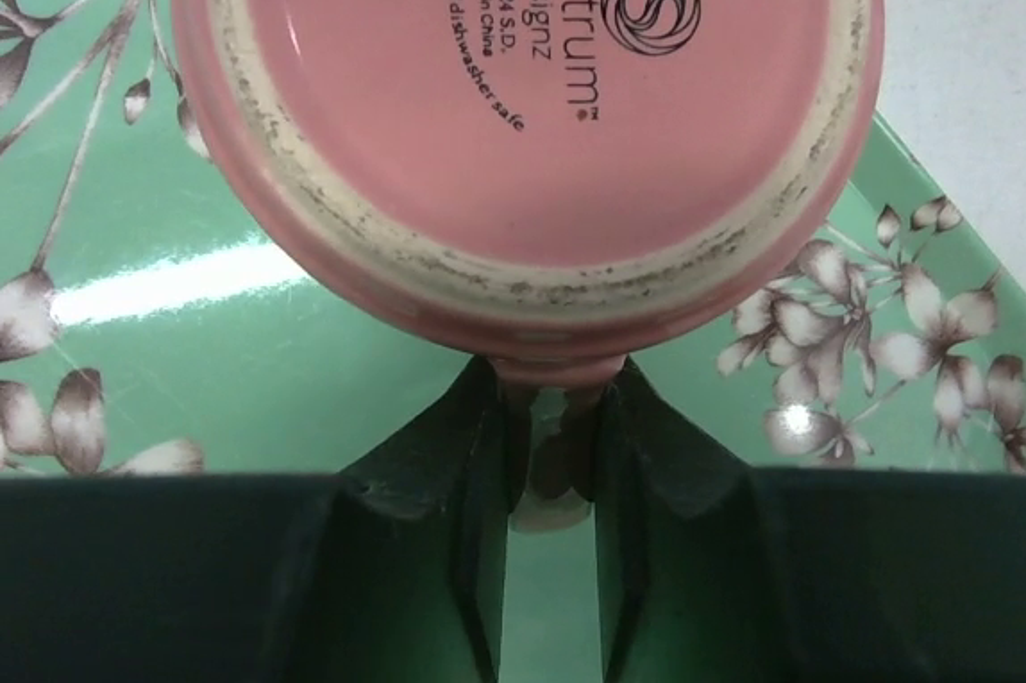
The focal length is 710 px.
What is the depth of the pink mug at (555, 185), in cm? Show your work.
True size: about 7.3 cm
Opposite edges: (233, 185), (842, 185)
Size in the image = 842 - 233 = 609 px
Depth = focal length * true size / size in the image = 710 * 7.3 / 609 = 8.5 cm
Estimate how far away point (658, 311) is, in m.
0.084
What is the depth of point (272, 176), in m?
0.076
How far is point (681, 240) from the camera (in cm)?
8.3
